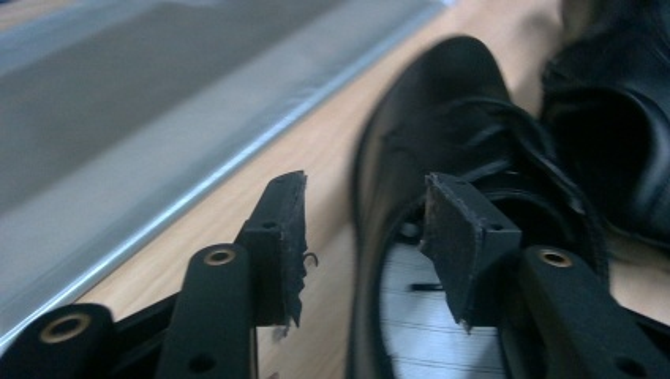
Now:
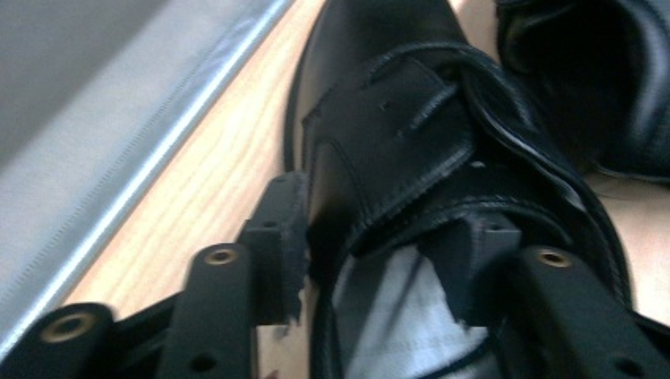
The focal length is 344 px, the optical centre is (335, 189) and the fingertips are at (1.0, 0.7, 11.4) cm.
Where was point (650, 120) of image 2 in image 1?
[653, 192]
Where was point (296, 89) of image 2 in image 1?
[375, 119]
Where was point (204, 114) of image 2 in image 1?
[279, 137]
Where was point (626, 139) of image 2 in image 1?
[633, 204]
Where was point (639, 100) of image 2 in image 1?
[646, 175]
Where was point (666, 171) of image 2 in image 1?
[663, 237]
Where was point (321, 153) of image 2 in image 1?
[396, 159]
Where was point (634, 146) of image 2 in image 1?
[639, 211]
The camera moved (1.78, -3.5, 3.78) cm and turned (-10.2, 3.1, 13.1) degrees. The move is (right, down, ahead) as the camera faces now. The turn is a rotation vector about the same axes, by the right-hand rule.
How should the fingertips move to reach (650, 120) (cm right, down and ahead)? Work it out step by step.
Same point in image 1: (653, 192)
Lens distortion: small
Corrected for the turn = (653, 192) rotated by (10.2, -3.1, -13.1) degrees = (615, 62)
Shift in y = 62 - 120 = -58 px
Pixels from centre = 62 - 189 = -127 px
Depth = (focal length * move down - pixels from centre * move ahead) / shift = (344 * (-3.5) - (-127) * 3.78) / (-58) = (-1204 - (-480.06)) / (-58) = -723.94 / (-58) = 12.5 cm
Right of the camera = (x - centre x) * depth / focal length = (650 - 335) * 12.5 / 344 = 11.4 cm
Down from the camera = (y - centre y) * depth / focal length = (120 - 189) * 12.5 / 344 = -2.5 cm
Offset = (right, down, depth) - fingertips = (11.4, -2.5, 12.5) - (1.0, 0.7, 11.4) = (10.4, -3.2, 1.1) cm
Between the fingers? no
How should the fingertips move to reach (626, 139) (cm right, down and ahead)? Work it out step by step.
Same point in image 1: (633, 204)
Lens distortion: small
Corrected for the turn = (633, 204) rotated by (10.2, -3.1, -13.1) degrees = (598, 79)
Shift in y = 79 - 139 = -60 px
Pixels from centre = 79 - 189 = -110 px
Depth = (focal length * move down - pixels from centre * move ahead) / shift = (344 * (-3.5) - (-110) * 3.78) / (-60) = (-1204 - (-415.8)) / (-60) = -788.2 / (-60) = 13.1 cm
Right of the camera = (x - centre x) * depth / focal length = (626 - 335) * 13.1 / 344 = 11.1 cm
Down from the camera = (y - centre y) * depth / focal length = (139 - 189) * 13.1 / 344 = -1.9 cm
Offset = (right, down, depth) - fingertips = (11.1, -1.9, 13.1) - (1.0, 0.7, 11.4) = (10.1, -2.6, 1.7) cm
Between the fingers? no
